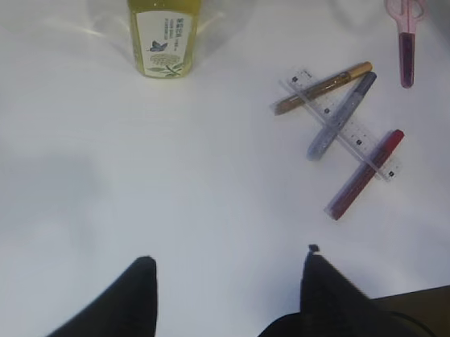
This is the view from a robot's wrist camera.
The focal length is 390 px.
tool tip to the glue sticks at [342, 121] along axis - 0.345m
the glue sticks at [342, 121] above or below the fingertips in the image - above
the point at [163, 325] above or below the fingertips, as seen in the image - below
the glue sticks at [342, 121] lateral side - right
